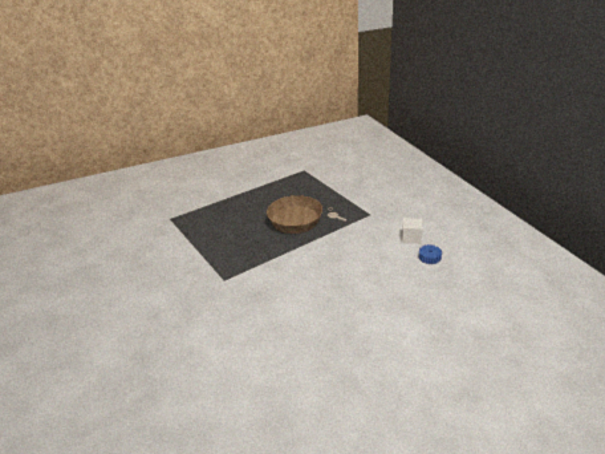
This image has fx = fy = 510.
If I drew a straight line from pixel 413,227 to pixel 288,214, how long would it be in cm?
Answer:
27.5
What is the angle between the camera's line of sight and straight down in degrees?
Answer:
55
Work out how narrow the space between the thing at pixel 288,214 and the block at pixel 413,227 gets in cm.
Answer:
17.0
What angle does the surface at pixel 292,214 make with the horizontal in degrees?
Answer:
1
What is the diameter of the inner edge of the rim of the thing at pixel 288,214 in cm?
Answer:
11.4
